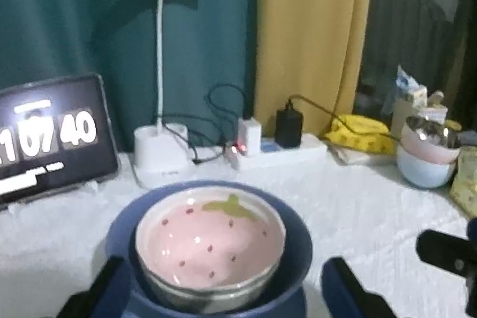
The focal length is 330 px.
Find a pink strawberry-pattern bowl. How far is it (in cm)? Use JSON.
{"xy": [209, 247], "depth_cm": 31.3}
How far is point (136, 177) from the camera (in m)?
0.532
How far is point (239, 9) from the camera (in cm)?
52.5
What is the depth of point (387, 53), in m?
1.088
